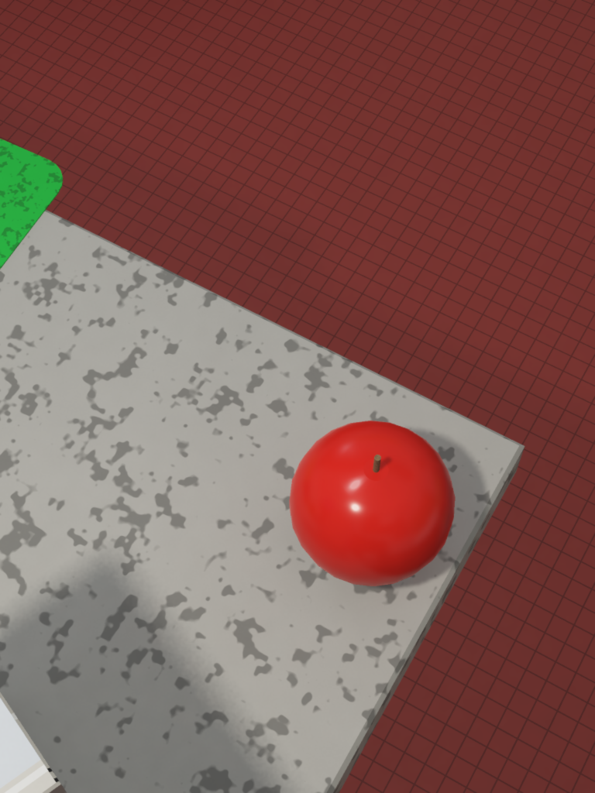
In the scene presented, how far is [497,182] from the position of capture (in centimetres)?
182.8

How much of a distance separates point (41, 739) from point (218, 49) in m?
1.570

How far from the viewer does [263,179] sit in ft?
5.999

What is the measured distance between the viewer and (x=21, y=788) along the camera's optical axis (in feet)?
1.073

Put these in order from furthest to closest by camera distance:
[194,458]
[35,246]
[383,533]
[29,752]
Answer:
[35,246]
[194,458]
[383,533]
[29,752]

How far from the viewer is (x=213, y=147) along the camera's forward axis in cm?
185.5

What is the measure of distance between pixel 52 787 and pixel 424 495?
21.2 cm

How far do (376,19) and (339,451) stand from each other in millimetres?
1580

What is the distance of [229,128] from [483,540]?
2.293 feet

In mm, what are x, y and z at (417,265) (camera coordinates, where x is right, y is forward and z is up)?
(158, 1760, 174)

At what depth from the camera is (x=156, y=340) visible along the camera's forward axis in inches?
23.47

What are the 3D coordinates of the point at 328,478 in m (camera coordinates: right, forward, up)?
(0.012, 0.502, -0.031)

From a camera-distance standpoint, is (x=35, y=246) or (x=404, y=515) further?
(x=35, y=246)

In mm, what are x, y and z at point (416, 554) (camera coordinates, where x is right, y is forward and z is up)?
(45, 503, -60)

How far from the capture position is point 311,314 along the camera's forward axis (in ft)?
5.651

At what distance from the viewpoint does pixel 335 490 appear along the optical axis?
0.499 meters

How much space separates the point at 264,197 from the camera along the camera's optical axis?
5.948 feet

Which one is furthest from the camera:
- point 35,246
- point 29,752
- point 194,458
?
point 35,246

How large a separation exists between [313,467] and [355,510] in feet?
0.085

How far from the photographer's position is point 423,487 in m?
0.500

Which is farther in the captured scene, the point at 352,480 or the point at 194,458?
the point at 194,458

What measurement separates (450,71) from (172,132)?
1.354ft

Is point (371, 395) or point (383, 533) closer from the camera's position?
point (383, 533)
